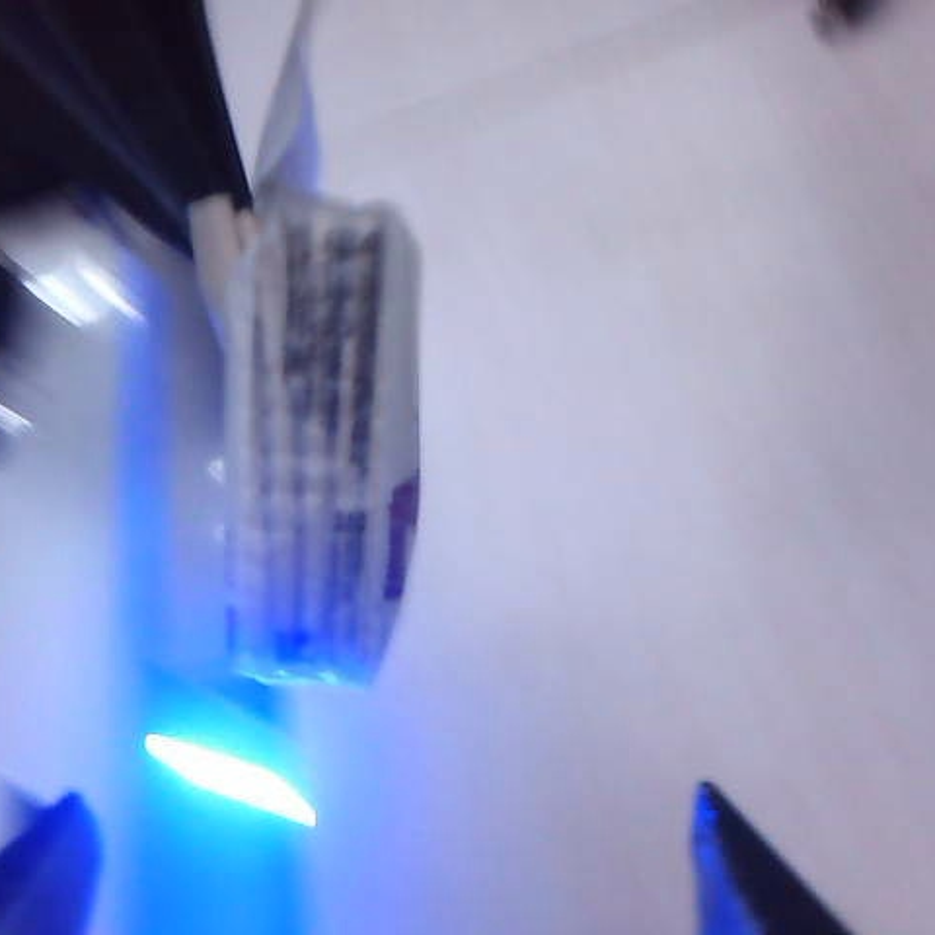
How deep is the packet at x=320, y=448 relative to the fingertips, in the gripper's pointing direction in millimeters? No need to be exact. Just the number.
51
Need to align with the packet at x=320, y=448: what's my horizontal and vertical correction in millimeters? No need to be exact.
17 to the left, 15 up
